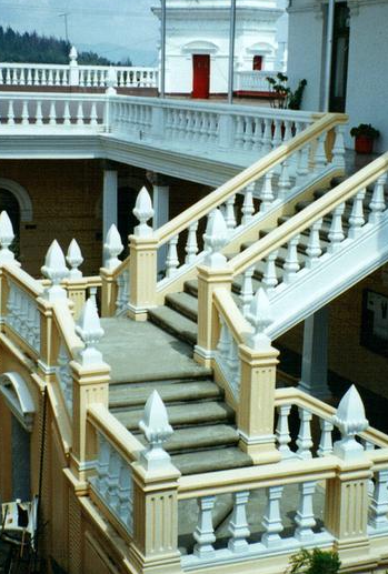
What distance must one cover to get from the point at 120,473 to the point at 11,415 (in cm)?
391

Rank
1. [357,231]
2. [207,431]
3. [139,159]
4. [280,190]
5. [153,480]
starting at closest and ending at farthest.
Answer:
[153,480]
[207,431]
[357,231]
[280,190]
[139,159]

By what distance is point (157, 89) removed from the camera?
87.5 feet

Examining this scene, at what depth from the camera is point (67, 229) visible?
76.9ft

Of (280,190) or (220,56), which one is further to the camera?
(220,56)

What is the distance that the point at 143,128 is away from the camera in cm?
1873

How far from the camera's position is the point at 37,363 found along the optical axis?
401 inches

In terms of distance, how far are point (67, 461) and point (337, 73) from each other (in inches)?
383

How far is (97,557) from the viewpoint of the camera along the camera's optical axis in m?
7.90

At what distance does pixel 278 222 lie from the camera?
12152mm

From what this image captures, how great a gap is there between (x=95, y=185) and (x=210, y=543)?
1706 centimetres

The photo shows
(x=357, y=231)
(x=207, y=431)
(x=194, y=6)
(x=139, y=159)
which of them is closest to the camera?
(x=207, y=431)

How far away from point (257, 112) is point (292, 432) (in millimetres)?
4625

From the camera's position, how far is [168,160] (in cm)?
1696

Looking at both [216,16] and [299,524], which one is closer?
[299,524]

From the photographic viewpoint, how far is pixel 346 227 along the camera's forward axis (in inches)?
452

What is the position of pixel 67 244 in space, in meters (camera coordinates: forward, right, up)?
(23.48, -3.10, 1.03)

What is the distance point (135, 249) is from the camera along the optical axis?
11020 mm

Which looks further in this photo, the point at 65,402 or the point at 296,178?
the point at 296,178

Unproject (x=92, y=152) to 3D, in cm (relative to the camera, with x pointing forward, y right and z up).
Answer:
(2094, -221, 294)

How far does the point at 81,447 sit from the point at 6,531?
1909 mm

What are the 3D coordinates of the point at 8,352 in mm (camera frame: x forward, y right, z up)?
(11195, -2163, -764)

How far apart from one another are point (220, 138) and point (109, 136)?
18.8ft
